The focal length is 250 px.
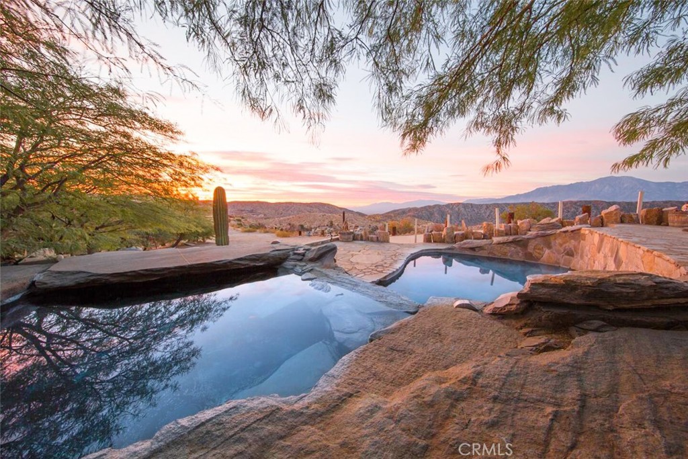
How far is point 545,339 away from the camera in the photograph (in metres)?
1.74

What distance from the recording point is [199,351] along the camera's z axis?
2189mm

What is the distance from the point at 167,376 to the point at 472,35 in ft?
12.7

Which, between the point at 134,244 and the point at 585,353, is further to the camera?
the point at 134,244

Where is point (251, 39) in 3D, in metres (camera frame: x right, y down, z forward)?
(-0.75, -1.55, 2.02)

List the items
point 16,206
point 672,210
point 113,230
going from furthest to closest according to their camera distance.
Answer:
point 672,210 > point 113,230 > point 16,206

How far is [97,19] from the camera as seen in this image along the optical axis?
191cm

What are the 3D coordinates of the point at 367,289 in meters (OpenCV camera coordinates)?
(0.33, 0.84, 3.51)

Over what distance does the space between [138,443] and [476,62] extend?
3578 millimetres

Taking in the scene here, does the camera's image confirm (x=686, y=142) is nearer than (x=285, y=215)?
Yes

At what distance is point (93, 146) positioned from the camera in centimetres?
388

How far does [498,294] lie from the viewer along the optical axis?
509cm

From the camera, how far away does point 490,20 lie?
7.14ft

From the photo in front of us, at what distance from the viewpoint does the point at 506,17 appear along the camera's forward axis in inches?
84.4

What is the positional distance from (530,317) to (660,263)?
3478mm

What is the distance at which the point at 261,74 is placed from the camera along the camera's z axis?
2.21 meters

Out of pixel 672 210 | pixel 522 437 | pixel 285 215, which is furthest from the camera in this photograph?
pixel 285 215

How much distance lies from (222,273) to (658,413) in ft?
14.1

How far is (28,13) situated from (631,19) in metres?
5.12

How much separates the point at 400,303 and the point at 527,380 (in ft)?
5.39

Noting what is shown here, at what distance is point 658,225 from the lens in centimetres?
715

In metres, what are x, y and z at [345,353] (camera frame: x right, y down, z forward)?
(0.01, 1.02, 2.04)

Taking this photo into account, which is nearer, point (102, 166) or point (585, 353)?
point (585, 353)
